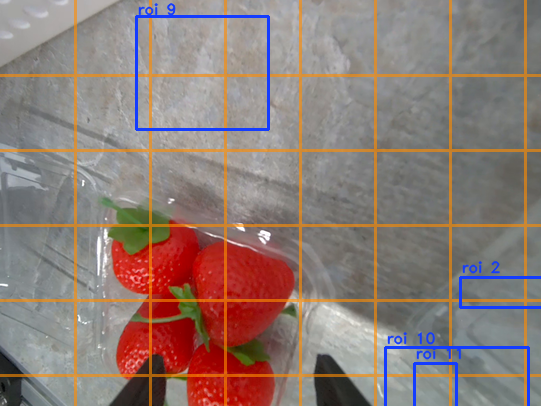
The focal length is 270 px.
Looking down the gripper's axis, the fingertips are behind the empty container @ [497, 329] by 1 centimetre.
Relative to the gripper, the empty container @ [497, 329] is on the right.
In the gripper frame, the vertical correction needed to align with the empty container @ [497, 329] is 1 centimetre up.
